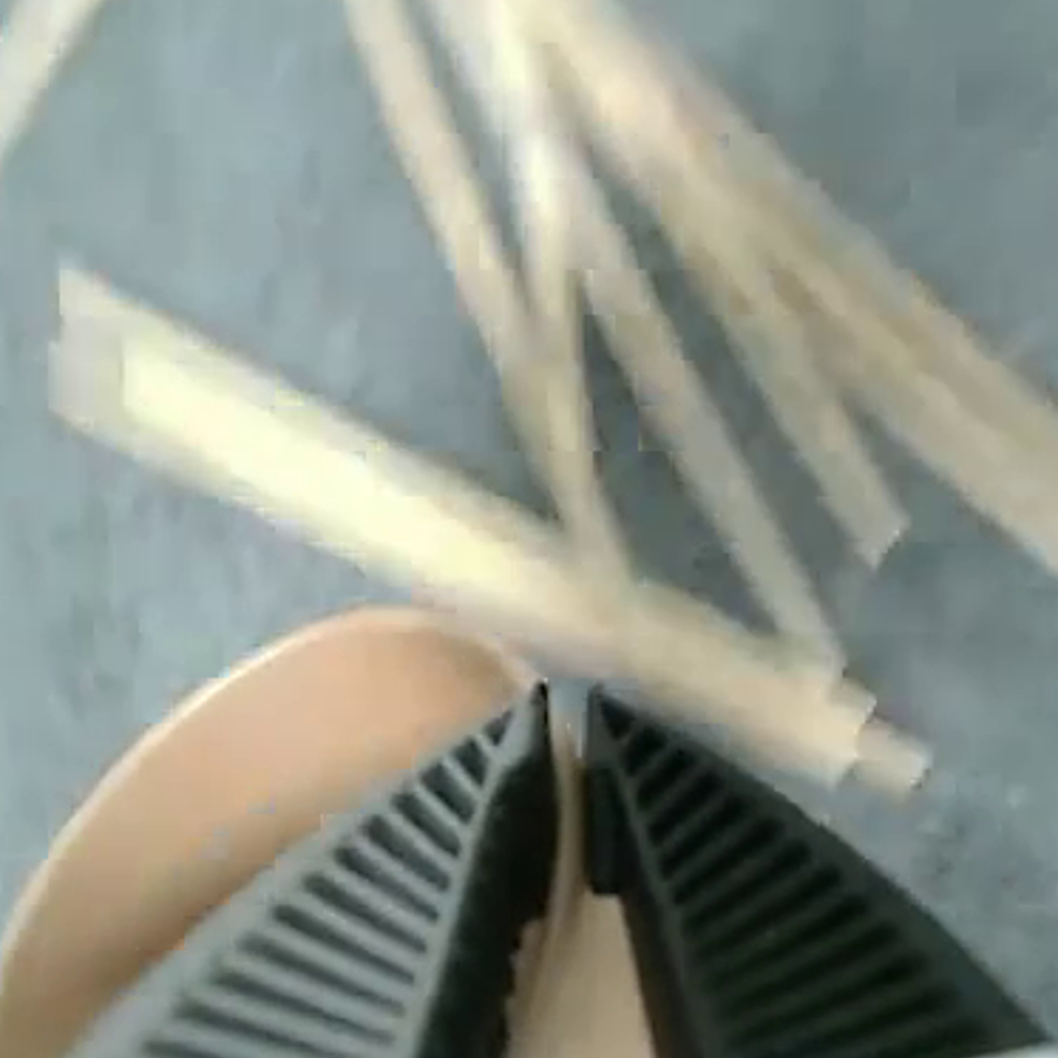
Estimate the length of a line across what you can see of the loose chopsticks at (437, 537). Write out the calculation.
True size ≈ 21.1 cm
Edge pixels: (58, 337), (910, 787)
Apparent size = √((910 - 58)² + (787 - 337)²) = 964 px
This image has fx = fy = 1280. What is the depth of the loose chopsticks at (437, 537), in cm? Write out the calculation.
Distance from the camera = focal length · true size / apparent size = 1280 · 21.1 / 964 = 28.0 cm
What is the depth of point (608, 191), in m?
0.28
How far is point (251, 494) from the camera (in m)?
0.28
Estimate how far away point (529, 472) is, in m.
0.28
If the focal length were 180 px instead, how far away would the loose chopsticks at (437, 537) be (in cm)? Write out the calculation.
Distance from the camera = focal length · true size / apparent size = 180 · 21.1 / 964 = 3.9 cm
